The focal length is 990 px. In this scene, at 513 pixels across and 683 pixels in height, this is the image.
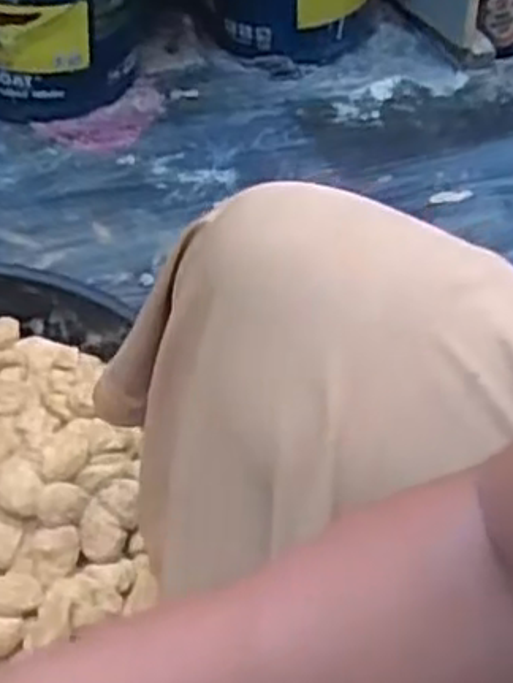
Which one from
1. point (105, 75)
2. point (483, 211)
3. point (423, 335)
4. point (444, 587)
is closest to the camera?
point (444, 587)

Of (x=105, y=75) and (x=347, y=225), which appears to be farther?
(x=105, y=75)

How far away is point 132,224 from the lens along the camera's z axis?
1.216 m

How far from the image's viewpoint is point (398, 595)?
1.225 feet

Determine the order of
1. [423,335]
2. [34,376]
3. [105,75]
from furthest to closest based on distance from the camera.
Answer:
1. [105,75]
2. [34,376]
3. [423,335]

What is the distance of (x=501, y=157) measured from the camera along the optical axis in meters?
1.266

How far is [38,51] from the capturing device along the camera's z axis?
49.67 inches

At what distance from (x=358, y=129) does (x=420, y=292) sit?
35.34 inches

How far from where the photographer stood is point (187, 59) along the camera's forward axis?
144.3 centimetres

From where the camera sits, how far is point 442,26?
4.475ft

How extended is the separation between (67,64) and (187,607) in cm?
104.7

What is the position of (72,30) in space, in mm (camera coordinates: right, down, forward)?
(-239, -401, 1241)

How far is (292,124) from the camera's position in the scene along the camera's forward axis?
1.332m

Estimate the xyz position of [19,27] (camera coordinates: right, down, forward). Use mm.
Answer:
(-303, -401, 1227)

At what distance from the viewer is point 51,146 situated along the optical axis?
131.1 cm

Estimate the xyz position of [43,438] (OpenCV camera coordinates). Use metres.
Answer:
(-0.172, 0.077, 0.806)

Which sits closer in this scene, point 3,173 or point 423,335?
point 423,335

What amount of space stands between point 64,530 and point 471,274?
1.387 ft

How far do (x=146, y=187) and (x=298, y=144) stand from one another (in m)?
0.214

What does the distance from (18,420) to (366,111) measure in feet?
2.429

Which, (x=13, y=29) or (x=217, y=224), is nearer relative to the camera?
(x=217, y=224)

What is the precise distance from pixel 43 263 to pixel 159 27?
1.405ft

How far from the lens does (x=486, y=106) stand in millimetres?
1348
